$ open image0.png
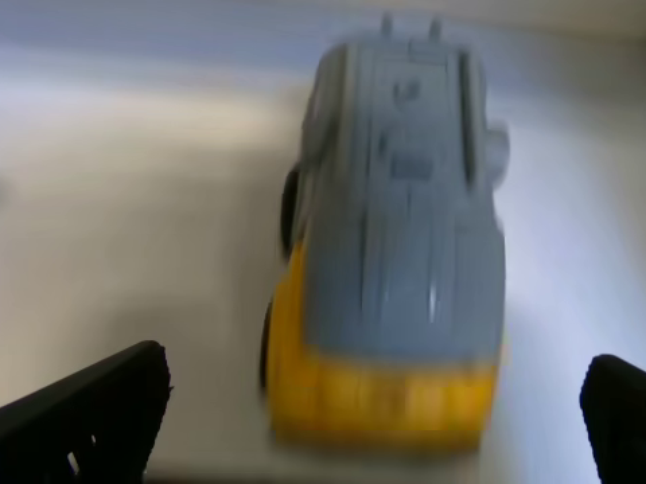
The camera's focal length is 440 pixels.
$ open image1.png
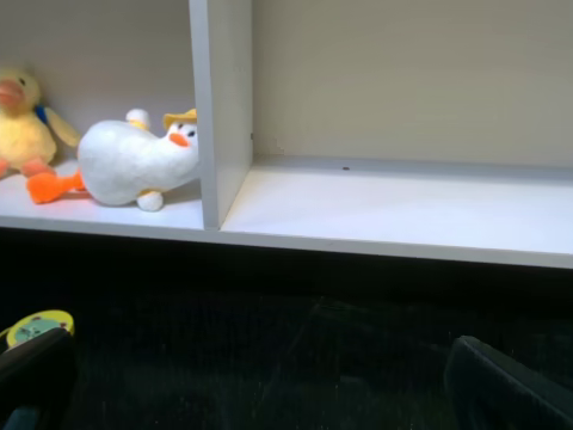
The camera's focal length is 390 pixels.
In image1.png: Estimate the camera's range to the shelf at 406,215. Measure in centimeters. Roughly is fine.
approx. 36 cm
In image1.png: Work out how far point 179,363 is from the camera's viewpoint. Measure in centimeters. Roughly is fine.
approx. 31 cm
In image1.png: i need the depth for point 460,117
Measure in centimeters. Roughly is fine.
approx. 46 cm
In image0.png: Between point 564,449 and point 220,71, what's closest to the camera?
point 564,449
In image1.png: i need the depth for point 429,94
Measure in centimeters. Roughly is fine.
approx. 45 cm
